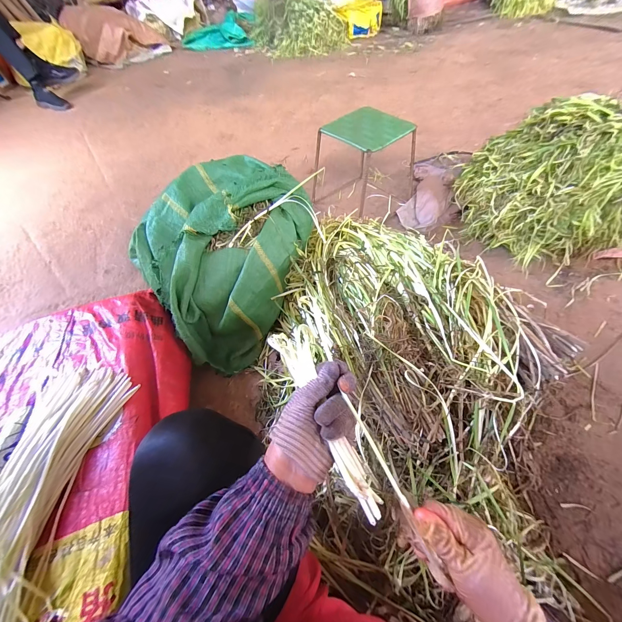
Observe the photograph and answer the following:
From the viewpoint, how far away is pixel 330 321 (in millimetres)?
600

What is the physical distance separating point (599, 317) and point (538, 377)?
0.559 metres

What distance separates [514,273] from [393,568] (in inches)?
36.01

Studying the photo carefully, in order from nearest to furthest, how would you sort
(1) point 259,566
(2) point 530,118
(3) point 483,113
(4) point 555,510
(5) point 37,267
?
1. (1) point 259,566
2. (4) point 555,510
3. (2) point 530,118
4. (5) point 37,267
5. (3) point 483,113

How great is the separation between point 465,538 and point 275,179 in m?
0.742

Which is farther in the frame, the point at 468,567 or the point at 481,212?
the point at 481,212

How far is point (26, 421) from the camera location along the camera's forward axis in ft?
1.591

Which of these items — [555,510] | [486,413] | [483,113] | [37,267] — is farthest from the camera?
[483,113]

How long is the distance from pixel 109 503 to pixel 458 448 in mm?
574

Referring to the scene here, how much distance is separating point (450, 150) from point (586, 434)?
4.553 ft

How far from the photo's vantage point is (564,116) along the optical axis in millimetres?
732

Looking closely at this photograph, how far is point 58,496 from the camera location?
43.2 centimetres

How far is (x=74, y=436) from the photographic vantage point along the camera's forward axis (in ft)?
1.520

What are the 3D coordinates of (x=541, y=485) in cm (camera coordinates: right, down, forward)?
(49.5, 37.4, 57.6)

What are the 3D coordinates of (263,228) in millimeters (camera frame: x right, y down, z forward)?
(-120, -209, 677)

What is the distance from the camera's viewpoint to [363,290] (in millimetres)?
604

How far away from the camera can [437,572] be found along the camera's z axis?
243mm

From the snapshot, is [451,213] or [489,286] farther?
[451,213]

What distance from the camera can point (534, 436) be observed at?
2.084 ft

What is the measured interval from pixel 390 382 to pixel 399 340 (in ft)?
0.268

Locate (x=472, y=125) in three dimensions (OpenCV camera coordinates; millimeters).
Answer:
(961, -1103, 1599)

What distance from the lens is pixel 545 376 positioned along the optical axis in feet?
1.601

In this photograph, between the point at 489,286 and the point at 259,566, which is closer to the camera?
the point at 259,566
